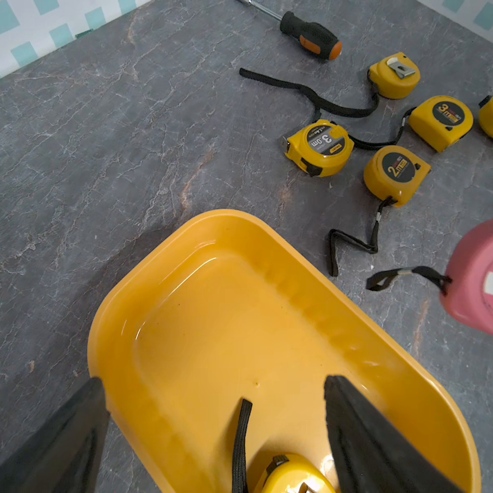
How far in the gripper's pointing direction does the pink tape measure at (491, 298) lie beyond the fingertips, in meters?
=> Approximately 0.040 m
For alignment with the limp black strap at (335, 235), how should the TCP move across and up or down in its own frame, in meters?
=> Right 0.129 m, down 0.039 m
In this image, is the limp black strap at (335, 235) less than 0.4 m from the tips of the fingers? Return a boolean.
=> True
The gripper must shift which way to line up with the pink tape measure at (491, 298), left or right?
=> Right
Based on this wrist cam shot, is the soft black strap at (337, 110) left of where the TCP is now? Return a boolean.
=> False
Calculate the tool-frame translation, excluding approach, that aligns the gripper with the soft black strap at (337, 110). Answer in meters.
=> Right 0.161 m, up 0.066 m
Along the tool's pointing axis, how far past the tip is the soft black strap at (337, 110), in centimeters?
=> Approximately 32.1 cm
